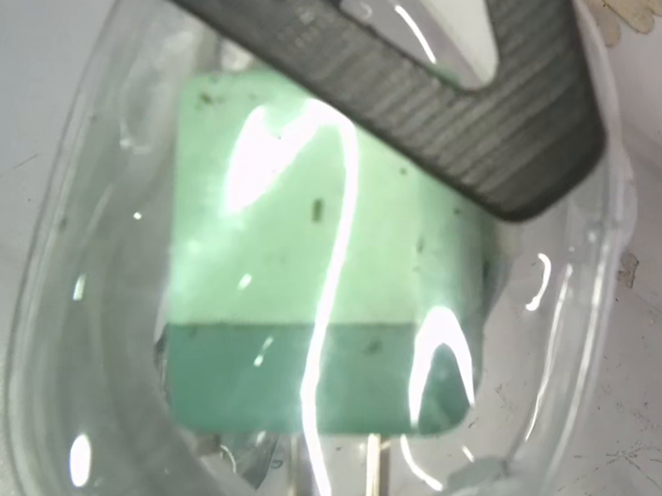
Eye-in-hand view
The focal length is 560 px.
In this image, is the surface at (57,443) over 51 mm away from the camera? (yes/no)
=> Yes
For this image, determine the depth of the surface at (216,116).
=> About 78 mm
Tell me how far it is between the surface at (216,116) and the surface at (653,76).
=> About 492 mm
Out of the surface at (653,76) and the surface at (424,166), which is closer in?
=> The surface at (424,166)
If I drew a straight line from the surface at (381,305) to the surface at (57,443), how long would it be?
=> About 46 mm
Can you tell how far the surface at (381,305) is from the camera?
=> About 73 mm
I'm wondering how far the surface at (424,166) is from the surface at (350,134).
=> About 12 mm
